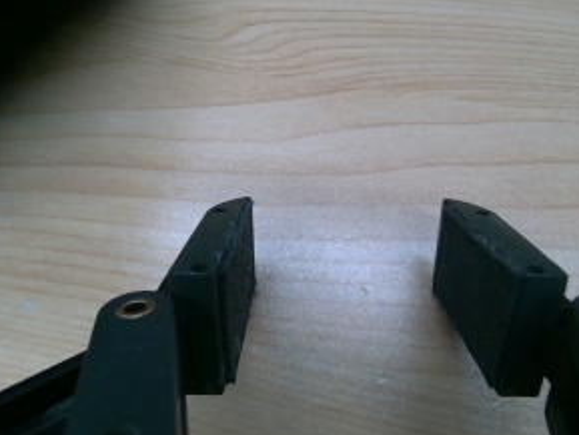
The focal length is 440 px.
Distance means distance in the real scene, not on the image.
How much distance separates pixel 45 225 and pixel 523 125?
0.147 meters

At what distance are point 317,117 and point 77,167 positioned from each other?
2.95 inches

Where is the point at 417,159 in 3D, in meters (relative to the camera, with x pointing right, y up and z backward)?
(0.039, 0.018, -0.130)

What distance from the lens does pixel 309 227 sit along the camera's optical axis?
4.77 inches

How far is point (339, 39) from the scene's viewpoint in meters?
0.155

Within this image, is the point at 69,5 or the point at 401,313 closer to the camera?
the point at 401,313

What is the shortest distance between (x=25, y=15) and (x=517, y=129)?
0.183 meters

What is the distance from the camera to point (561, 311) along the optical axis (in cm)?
6.7

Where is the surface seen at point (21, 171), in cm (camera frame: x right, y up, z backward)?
(-8.1, 1.4, -13.5)

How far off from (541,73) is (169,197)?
12.9cm

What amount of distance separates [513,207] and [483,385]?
0.166ft

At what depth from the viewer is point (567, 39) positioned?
15.1 cm

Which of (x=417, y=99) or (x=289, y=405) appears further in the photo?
(x=417, y=99)

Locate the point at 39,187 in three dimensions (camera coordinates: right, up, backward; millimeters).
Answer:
(-74, 9, -132)

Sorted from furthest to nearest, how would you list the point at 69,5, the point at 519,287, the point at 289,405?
the point at 69,5 > the point at 289,405 > the point at 519,287

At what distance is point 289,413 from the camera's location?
0.100 meters

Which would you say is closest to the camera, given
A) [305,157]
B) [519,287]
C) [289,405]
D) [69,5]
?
[519,287]

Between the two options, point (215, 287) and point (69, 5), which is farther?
point (69, 5)

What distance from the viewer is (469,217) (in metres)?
0.087

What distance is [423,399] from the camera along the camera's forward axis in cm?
9.9

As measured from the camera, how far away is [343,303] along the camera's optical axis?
4.36 inches

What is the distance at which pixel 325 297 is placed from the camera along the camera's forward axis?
0.366ft

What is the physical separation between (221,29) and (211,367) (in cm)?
12.9
